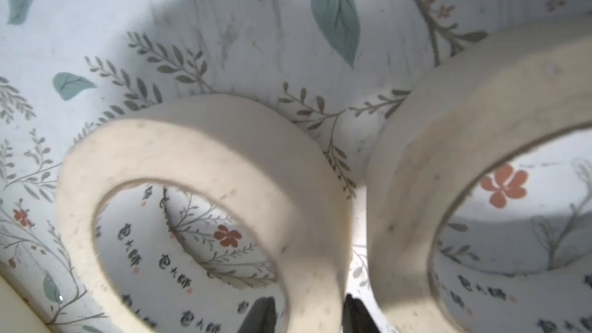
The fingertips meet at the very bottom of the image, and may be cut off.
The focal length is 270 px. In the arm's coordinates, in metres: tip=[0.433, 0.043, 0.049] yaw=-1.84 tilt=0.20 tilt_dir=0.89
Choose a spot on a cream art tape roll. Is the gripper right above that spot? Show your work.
Cream art tape roll: pixel (541, 174)
Going straight down, the gripper lands at: (314, 314)
Error right in the image: about 0.078 m
Error up in the image: about 0.040 m
Image right, in the arm's axes = (cos(yaw), sin(yaw)) = (cos(-1.84), sin(-1.84)) = (-0.266, -0.964)
Image up, in the arm's axes = (-sin(yaw), cos(yaw)) = (0.964, -0.266)
Move = error right * image right + error up * image up = 0.078 * (-0.266, -0.964) + 0.040 * (0.964, -0.266) = (0.018, -0.086) m
Target = tip + move = (0.433, 0.043) + (0.018, -0.086) = (0.451, -0.043) m
Length of the move = sqrt(0.018^2 + (-0.086)^2) = 0.088 m
Lined up (within 0.02 m)? 0.088 >= 0.02, so no
